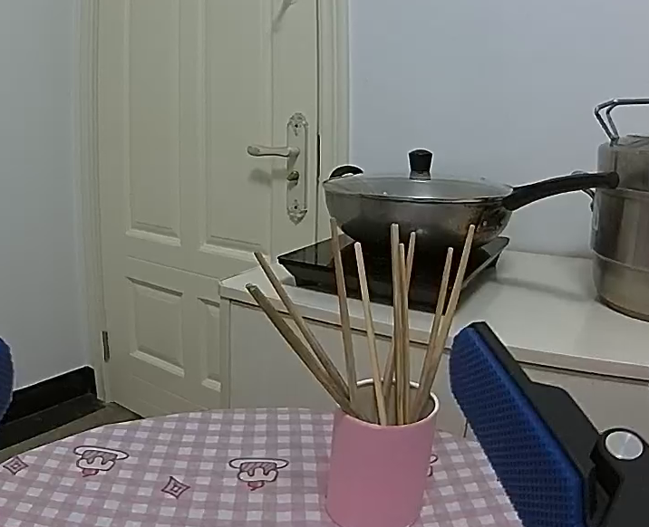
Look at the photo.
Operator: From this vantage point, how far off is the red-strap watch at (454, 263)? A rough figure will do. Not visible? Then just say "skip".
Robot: skip
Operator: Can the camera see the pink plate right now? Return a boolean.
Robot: false
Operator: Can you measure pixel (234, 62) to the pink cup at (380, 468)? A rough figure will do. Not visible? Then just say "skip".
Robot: approx. 1164 mm
